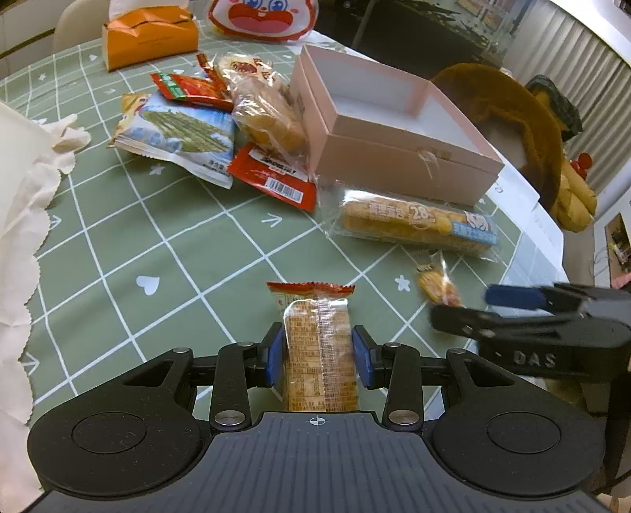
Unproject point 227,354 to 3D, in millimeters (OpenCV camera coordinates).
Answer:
(-29, 31, 90)

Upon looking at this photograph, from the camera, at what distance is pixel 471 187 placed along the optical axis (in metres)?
0.275

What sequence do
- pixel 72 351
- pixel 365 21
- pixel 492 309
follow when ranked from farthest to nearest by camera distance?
pixel 365 21
pixel 492 309
pixel 72 351

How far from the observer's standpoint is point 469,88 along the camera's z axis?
639 millimetres

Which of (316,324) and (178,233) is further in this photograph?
(178,233)

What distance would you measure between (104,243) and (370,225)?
0.616 feet

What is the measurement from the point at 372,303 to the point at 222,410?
0.489 feet

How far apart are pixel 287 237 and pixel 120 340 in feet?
0.430

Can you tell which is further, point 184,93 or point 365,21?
point 365,21

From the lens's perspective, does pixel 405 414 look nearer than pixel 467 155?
Yes

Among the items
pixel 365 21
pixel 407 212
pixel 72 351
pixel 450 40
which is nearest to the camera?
pixel 72 351

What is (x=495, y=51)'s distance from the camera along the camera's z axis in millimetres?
1338

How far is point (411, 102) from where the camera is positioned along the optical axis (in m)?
0.381

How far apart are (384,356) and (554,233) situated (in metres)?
0.453

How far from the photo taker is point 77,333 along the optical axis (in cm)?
12.8

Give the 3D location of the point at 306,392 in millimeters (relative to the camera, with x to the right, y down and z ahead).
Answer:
(-4, 59, 124)

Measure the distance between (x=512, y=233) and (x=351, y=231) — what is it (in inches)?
9.41

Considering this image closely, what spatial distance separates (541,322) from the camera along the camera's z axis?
0.372 feet

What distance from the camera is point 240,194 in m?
0.218

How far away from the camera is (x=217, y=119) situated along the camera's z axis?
0.737 ft

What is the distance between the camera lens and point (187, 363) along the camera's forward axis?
8.2 centimetres

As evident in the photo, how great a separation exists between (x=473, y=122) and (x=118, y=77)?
2.604 ft

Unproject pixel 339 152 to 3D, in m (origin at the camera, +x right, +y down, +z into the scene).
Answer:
(0.018, -0.083, 0.216)
